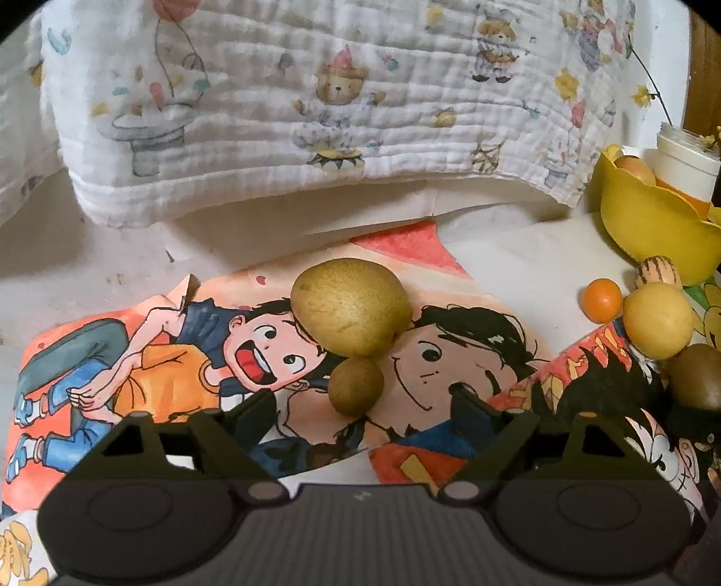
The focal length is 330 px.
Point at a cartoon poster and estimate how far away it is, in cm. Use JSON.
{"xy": [149, 361], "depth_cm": 18.0}
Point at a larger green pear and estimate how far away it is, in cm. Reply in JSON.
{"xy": [352, 307], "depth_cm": 16.5}
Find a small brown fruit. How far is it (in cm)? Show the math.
Pixel: (356, 386)
Opposite edges: (334, 407), (377, 363)
Size in the image = sqrt((377 - 334)^2 + (407 - 363)^2) = 62 px
Real size ≈ 3.1 cm
Depth = focal length * real size / size in the image = 330 * 3.1 / 62 = 16.5 cm
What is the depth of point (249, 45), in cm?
11.0
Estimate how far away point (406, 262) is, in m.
0.261
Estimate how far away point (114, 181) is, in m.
0.097
